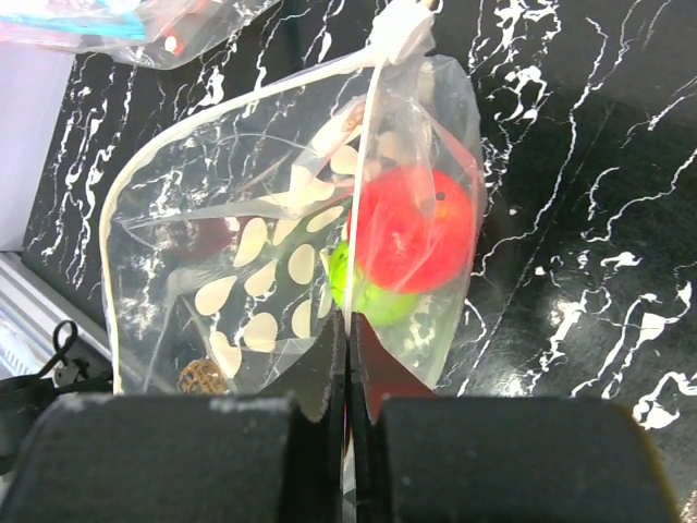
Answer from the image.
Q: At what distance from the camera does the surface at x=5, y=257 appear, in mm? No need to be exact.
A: Approximately 601 mm
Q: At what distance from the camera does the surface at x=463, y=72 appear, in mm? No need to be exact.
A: Approximately 338 mm
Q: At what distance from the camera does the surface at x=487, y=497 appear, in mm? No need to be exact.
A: Approximately 29 mm
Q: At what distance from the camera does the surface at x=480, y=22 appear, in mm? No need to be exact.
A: Approximately 333 mm
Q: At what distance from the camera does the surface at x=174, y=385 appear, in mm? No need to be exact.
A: Approximately 449 mm
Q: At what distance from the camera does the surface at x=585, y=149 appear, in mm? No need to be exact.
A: Approximately 304 mm
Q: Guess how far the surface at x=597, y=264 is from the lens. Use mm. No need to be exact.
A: Approximately 302 mm
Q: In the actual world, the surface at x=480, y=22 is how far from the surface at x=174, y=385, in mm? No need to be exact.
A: Approximately 446 mm
